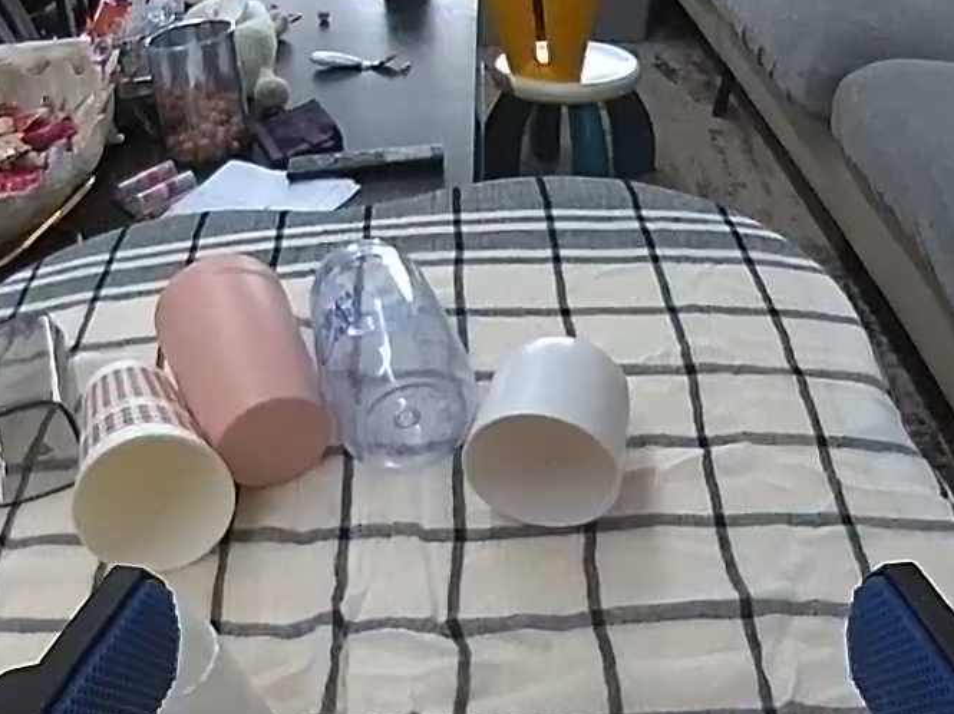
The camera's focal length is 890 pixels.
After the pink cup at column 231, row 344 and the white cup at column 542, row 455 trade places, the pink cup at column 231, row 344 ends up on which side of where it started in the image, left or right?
right
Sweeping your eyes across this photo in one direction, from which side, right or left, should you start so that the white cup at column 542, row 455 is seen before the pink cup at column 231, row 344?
right
